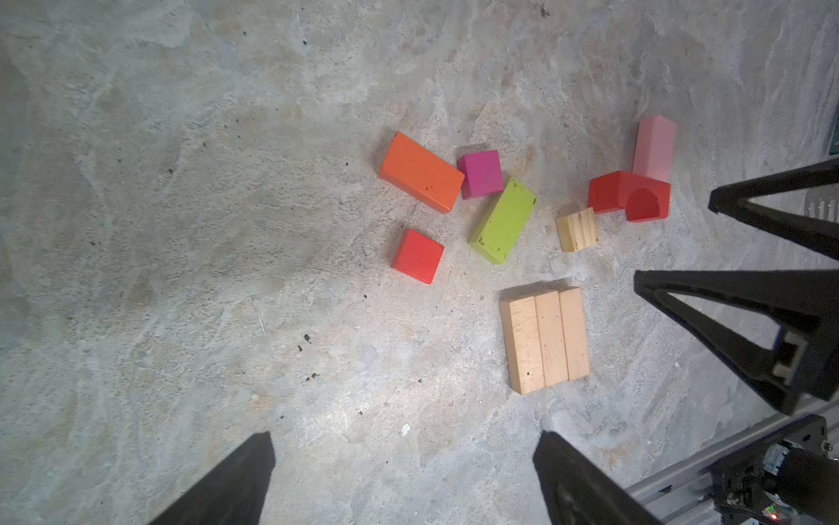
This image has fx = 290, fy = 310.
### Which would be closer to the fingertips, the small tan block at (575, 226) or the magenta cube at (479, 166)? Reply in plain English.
The magenta cube is nearer.

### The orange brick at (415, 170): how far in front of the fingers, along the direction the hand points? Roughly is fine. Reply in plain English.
The orange brick at (415, 170): 161 mm.

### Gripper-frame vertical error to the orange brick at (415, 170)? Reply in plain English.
Move the gripper 59 mm up.

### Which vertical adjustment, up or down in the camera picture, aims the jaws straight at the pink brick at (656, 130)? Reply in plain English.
Looks like up.

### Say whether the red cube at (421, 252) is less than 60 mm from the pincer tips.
Nope

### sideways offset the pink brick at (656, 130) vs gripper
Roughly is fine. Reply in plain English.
My estimate is 242 mm to the right.

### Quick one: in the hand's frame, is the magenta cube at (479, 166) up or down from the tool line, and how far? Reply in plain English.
The gripper should go 59 mm up.

